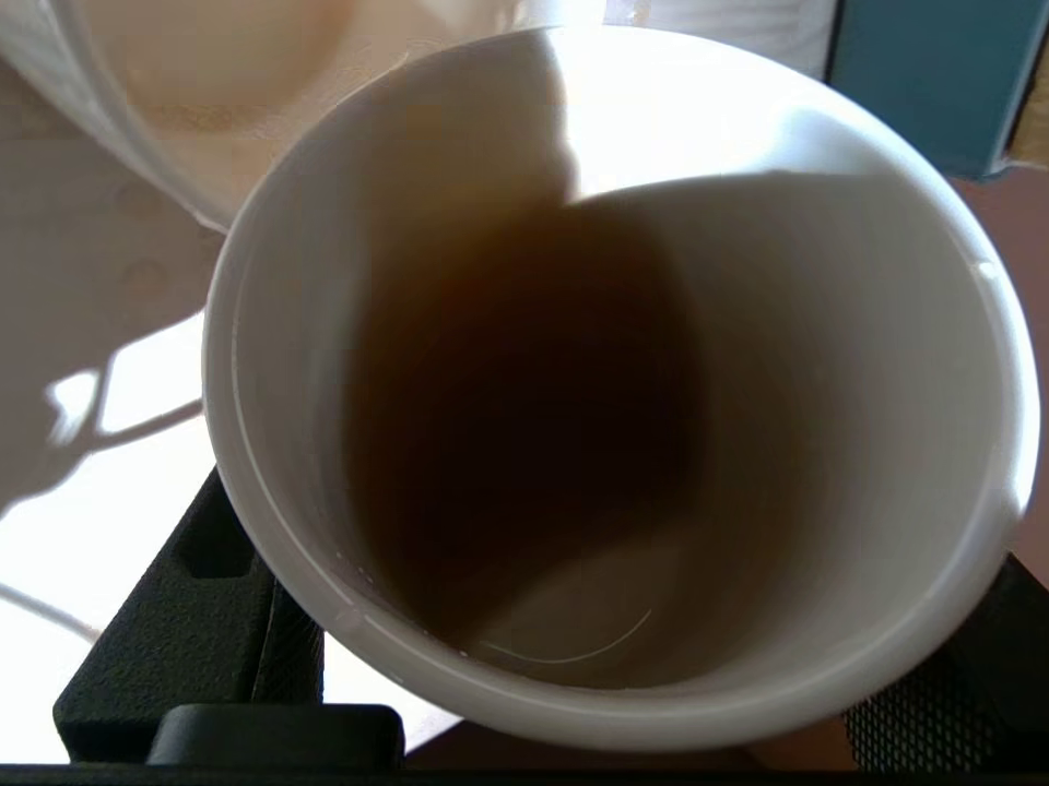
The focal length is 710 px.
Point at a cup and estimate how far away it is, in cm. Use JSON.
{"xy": [621, 364], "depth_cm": 11.4}
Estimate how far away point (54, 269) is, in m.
0.179
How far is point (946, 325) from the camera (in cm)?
6.6
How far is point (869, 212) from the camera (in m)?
0.072
